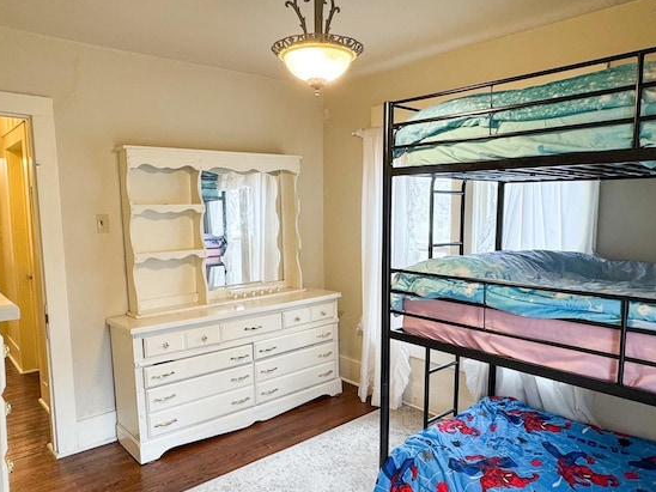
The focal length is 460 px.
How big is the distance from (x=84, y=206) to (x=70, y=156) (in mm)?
317

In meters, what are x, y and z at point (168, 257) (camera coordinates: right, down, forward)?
(-1.09, 0.08, 3.11)

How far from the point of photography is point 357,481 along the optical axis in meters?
2.57

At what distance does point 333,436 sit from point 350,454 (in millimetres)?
249

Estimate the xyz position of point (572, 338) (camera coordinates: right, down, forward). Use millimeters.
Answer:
(878, 333, 1671)

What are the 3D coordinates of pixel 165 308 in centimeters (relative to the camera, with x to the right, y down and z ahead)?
(-114, 44, 318)

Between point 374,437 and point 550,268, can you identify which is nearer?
point 550,268

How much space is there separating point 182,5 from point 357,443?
2751 mm

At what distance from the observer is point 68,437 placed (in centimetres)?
286

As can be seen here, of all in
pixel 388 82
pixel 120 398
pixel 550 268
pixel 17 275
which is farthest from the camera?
pixel 17 275

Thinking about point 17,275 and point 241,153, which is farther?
point 17,275

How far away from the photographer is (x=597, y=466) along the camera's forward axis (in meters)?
2.10

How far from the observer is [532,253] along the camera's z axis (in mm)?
2555

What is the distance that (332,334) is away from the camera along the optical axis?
3.75 metres

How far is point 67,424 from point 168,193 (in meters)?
1.65

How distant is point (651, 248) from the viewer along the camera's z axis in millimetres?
2458

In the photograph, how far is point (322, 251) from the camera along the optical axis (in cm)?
422

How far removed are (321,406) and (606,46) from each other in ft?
9.74

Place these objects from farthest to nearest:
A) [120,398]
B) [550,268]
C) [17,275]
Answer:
[17,275], [120,398], [550,268]

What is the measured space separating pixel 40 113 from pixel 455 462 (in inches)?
117

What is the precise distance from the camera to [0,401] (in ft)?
3.87

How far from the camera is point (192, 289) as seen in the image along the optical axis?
3359 millimetres

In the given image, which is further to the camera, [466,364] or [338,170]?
[338,170]
